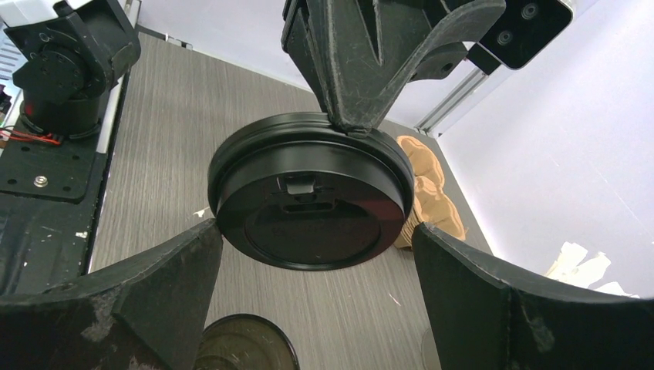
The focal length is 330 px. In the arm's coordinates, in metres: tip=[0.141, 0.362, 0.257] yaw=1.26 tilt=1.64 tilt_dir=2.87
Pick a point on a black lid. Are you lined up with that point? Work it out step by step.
Black lid: at (311, 185)
Going straight down, the gripper lands at: (316, 229)
Offset right in the image ≈ -0.020 m
Offset up in the image ≈ -0.010 m (measured in the arm's xy plane; from this camera angle, the point appears above the landing spot)
Image right, in the arm's axes = (cos(yaw), sin(yaw)) = (cos(1.26), sin(1.26)) = (0.306, 0.952)
Image up, in the arm's axes = (-sin(yaw), cos(yaw)) = (-0.952, 0.306)
Move = offset right · image right + offset up · image up = -0.020 · (0.306, 0.952) + (-0.010) · (-0.952, 0.306) = (0.003, -0.022) m
New position = tip + move = (0.141, 0.362) + (0.003, -0.022) = (0.144, 0.340) m
Length of the move = √(0.003² + (-0.022)²) = 0.022 m
Lined up (within 0.02 m)? 0.022 ≥ 0.02, so no
